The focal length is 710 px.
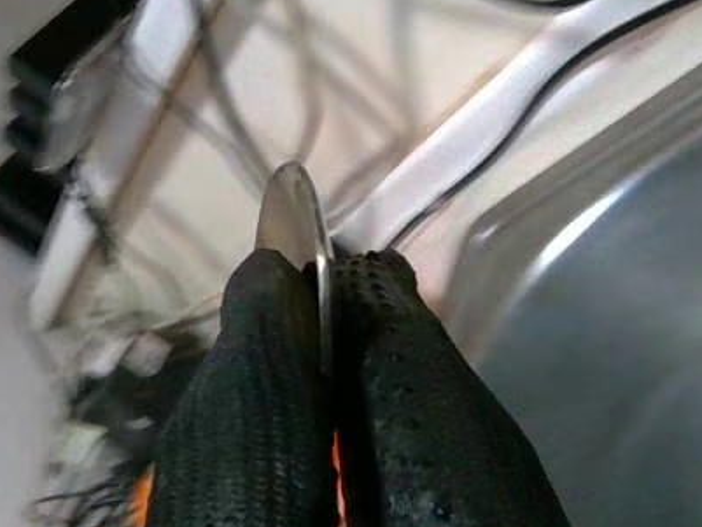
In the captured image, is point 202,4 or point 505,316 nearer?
point 505,316

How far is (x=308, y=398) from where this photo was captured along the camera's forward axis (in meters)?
0.07

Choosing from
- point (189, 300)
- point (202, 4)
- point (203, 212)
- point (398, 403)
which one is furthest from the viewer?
point (189, 300)

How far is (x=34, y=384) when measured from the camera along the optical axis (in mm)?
830

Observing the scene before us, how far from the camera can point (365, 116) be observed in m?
0.46

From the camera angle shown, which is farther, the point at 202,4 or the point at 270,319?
the point at 202,4

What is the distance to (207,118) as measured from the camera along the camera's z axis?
0.51m

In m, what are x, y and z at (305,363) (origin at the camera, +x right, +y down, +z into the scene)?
(-0.005, 0.010, 0.072)

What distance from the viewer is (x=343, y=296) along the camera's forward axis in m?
0.08

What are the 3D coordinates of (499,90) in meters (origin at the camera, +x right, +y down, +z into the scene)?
(0.084, -0.100, 0.408)

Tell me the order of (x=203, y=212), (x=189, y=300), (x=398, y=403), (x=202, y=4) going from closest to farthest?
1. (x=398, y=403)
2. (x=202, y=4)
3. (x=203, y=212)
4. (x=189, y=300)

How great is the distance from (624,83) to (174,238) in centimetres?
42.9

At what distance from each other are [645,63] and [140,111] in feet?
1.09

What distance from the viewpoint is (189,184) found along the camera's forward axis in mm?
573

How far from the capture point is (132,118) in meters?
0.50

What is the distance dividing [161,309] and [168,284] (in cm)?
5.7

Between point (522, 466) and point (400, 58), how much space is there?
15.07 inches

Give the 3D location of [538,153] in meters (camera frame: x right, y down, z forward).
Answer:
(0.097, -0.059, 0.378)

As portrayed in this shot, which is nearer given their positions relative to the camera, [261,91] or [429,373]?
[429,373]

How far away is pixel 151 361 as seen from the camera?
0.71m

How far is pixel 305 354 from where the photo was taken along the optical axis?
0.07m

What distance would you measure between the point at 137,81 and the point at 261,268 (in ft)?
1.41

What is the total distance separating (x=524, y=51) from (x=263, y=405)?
36.6cm
